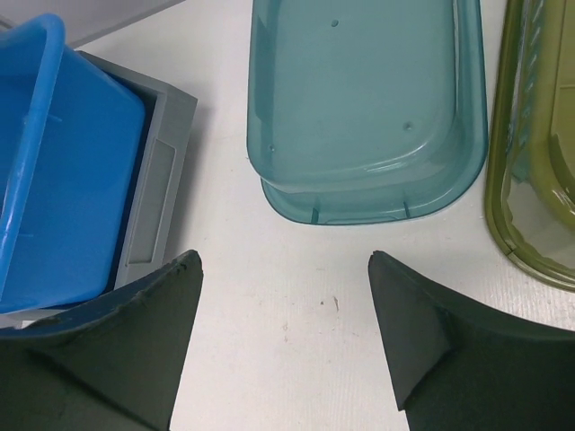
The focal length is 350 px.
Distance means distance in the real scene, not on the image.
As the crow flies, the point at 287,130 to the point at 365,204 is 112mm.
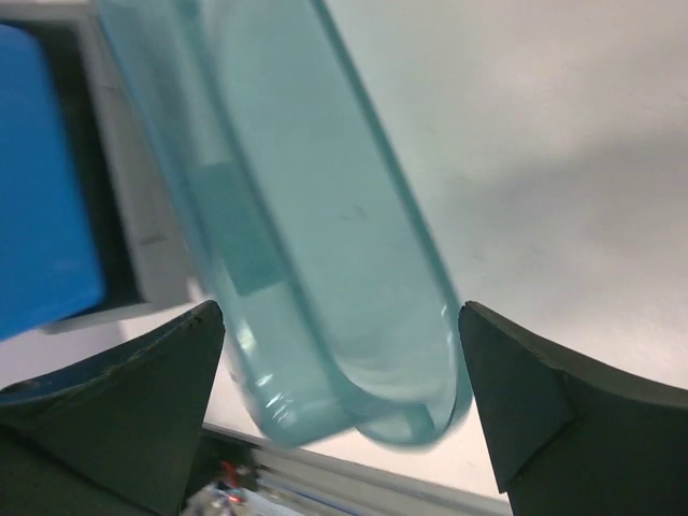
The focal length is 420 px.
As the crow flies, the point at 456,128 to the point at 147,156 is 306mm.
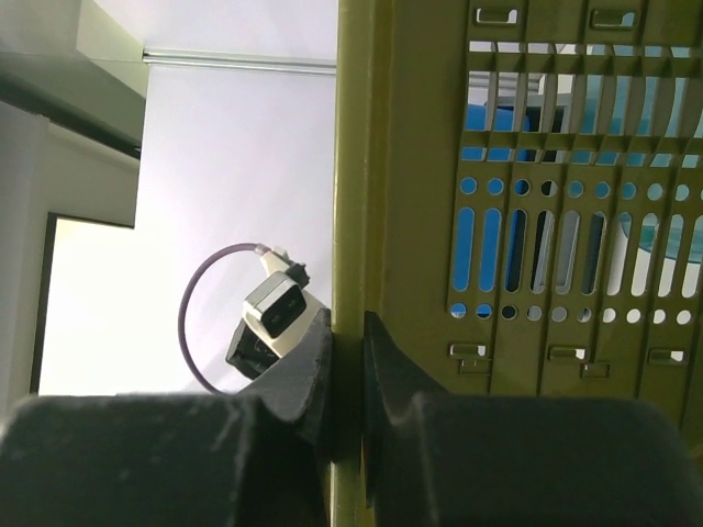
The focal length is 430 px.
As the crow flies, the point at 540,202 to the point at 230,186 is 936mm.
